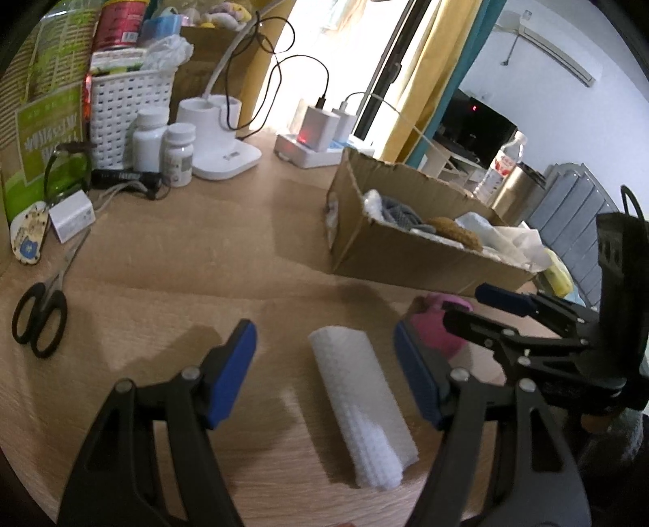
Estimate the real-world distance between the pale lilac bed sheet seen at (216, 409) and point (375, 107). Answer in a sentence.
I can't tell, because I don't see any pale lilac bed sheet.
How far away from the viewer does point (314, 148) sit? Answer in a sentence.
From the viewpoint of this photo, point (314, 148) is 319 mm away.
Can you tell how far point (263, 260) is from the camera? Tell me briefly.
The range from the camera to point (263, 260) is 192 mm.
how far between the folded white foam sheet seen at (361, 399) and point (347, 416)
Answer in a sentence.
The straight-line distance between the folded white foam sheet seen at (361, 399) and point (347, 416) is 12 mm.
